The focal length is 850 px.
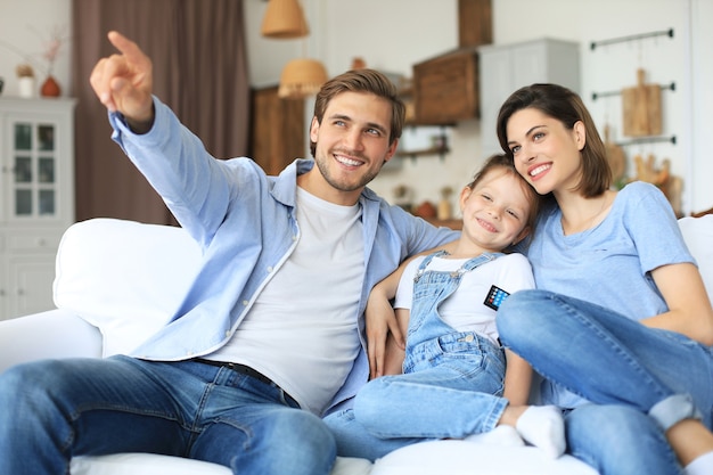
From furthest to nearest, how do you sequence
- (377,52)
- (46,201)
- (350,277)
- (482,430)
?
(377,52) > (46,201) > (350,277) > (482,430)

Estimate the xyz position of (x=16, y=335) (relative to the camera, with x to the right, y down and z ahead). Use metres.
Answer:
(-0.81, 0.23, 2.03)

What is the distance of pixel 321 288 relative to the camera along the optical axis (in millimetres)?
2035

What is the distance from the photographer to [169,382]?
1824 mm

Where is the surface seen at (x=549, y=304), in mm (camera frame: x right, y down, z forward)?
(365, 127, 1612)

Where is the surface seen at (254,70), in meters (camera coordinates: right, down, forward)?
(-0.91, -1.49, 7.58)

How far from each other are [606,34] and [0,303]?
13.9 feet

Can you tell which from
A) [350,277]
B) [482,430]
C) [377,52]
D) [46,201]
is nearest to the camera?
[482,430]

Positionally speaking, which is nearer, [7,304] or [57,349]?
[57,349]

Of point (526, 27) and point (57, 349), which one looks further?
point (526, 27)

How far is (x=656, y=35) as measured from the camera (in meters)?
5.11

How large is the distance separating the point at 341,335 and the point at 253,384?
269 millimetres

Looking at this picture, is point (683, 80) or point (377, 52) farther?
point (377, 52)

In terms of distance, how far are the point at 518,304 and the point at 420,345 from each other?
36 cm

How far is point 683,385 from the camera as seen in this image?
5.27 feet

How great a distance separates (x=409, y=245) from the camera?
2.26 m

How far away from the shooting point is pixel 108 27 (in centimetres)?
655

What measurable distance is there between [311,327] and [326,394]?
0.17 meters

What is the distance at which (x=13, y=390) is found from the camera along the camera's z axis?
5.07 feet

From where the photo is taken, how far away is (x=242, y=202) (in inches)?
80.4

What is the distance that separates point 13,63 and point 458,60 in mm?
3214

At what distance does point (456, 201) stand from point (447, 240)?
13.5 ft

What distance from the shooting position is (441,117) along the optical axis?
19.5ft
